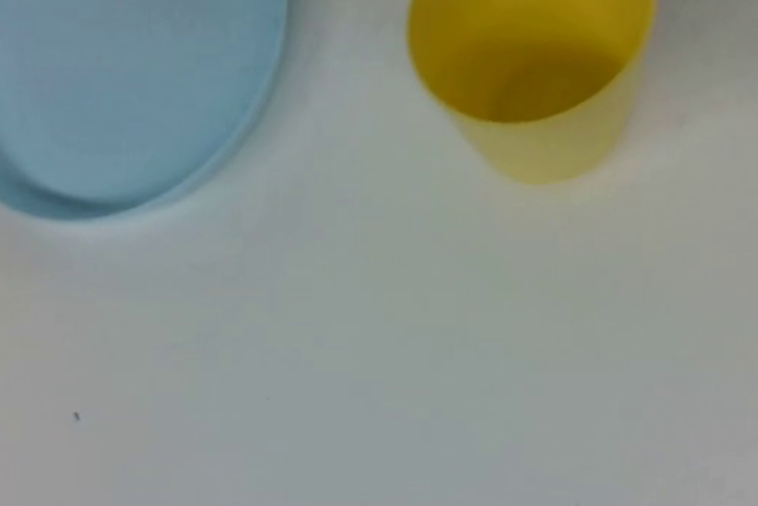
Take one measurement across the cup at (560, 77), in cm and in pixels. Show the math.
Real size ≈ 7.2 cm
Endpoints: (420, 77), (638, 77)
Apparent size = 638 - 420 = 218 px
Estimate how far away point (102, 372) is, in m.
0.422
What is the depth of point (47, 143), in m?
0.450
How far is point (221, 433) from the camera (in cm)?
39.7
